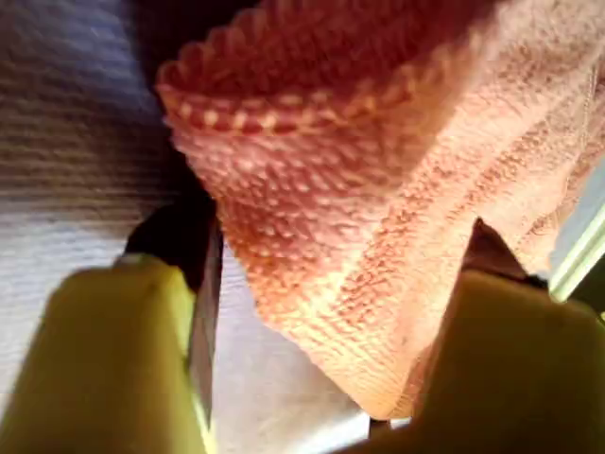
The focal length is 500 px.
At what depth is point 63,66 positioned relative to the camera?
0.275 feet
